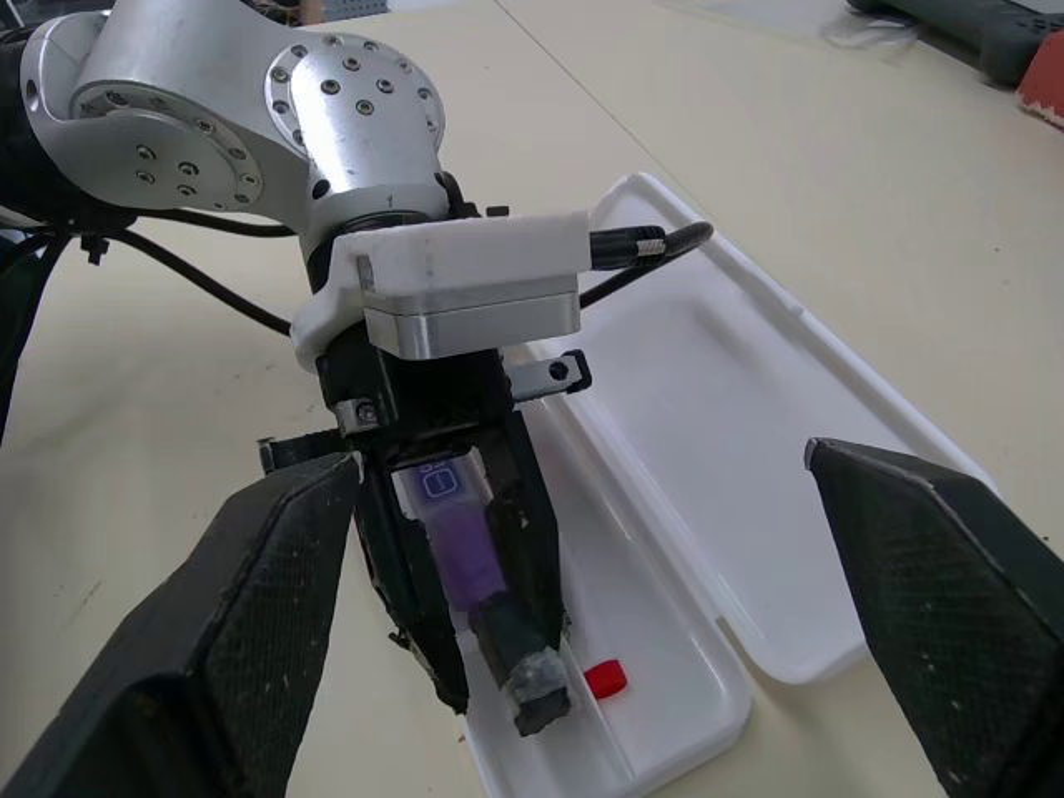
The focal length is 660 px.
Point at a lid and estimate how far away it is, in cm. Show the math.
Pixel: (719, 374)
Edges: (653, 548), (840, 344)
Span in the image = sqrt((840 - 653)^2 + (548 - 344)^2) = 277 px
True span: about 9.9 cm
Distance = focal length * true span / span in the image = 660 * 9.9 / 277 = 23.6 cm
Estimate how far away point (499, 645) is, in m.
0.18
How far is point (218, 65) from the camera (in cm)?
18.9
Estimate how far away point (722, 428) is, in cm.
23.9
